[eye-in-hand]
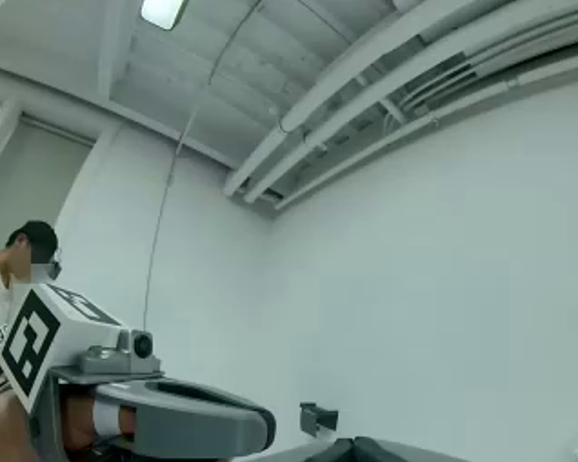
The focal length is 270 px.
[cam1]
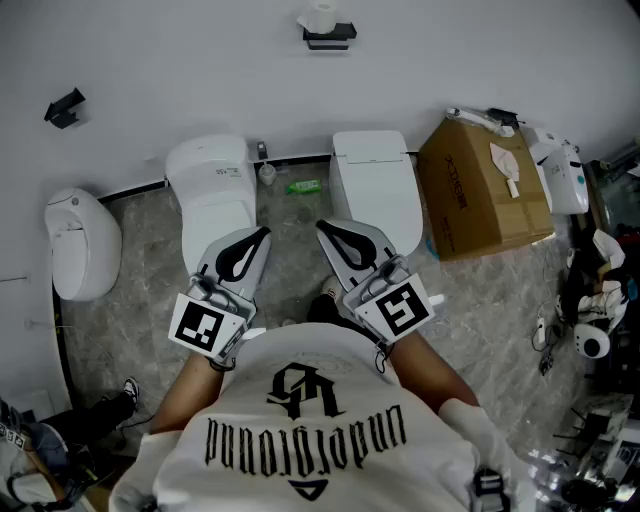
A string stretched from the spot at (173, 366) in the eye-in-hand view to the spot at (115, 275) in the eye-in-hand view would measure 73 cm.
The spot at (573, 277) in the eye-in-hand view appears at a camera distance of 52 cm.
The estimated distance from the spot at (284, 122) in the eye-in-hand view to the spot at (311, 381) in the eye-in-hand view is 143 cm.
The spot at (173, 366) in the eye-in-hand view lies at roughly 171 cm from the camera.
